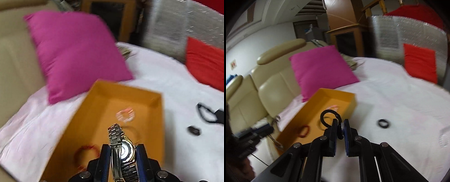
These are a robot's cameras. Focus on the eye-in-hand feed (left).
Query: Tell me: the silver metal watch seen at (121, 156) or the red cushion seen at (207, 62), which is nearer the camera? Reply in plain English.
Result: The silver metal watch, I think.
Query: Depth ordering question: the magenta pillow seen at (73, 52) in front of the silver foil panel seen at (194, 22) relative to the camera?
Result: yes
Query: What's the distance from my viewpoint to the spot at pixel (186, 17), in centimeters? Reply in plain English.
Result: 91.5 cm, roughly.
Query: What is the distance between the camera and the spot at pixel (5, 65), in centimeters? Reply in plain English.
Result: Close to 32.9 cm.
